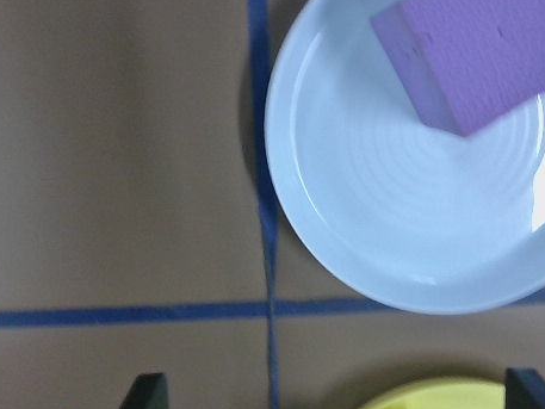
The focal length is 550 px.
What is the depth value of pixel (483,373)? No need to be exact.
13in
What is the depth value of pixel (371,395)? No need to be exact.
13in
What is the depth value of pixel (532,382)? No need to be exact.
5in
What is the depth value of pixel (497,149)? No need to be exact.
11in
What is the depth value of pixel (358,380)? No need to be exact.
13in
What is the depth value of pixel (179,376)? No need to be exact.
13in
